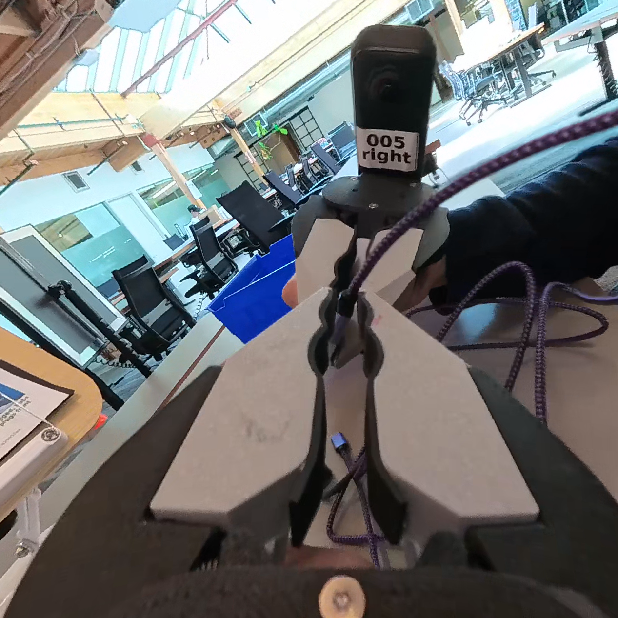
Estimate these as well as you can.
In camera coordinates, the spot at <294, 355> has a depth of ten centimetres.
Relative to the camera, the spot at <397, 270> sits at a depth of nineteen centimetres.
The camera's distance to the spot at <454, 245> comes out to thirty-two centimetres.
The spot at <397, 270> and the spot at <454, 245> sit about sixteen centimetres from each other.
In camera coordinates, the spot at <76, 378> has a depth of forty-one centimetres.
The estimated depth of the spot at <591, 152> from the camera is thirty-three centimetres.
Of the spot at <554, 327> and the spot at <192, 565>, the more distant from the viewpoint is the spot at <554, 327>.
